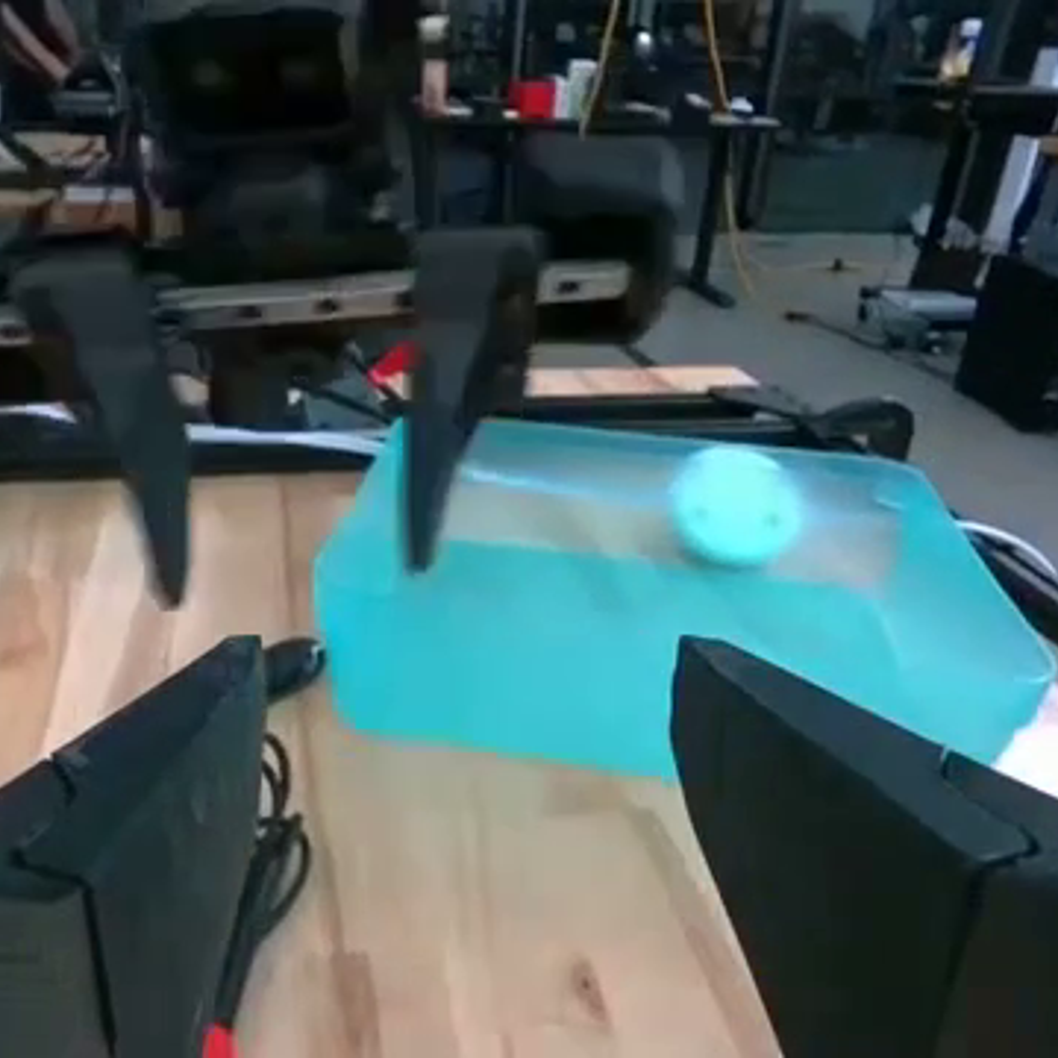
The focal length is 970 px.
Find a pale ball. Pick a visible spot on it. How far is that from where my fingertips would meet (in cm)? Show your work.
Where the fingertips would meet: pixel (491, 693), depth ≈ 10.9 cm
Pale ball: pixel (742, 509), depth ≈ 48.1 cm
Ahead = object depth - fingertip depth = 48.1 - 10.9 = 37.2 cm
Right of the fingertips ≈ 16.2 cm
Down from the fingertips ≈ -2.8 cm
Distance = √(ahead² + right² + down²) = √(37.2² + 16.2² + (-2.8)²) = 40.7 cm
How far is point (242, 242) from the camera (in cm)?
22.0
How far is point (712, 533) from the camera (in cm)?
48.0
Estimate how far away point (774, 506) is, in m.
0.480
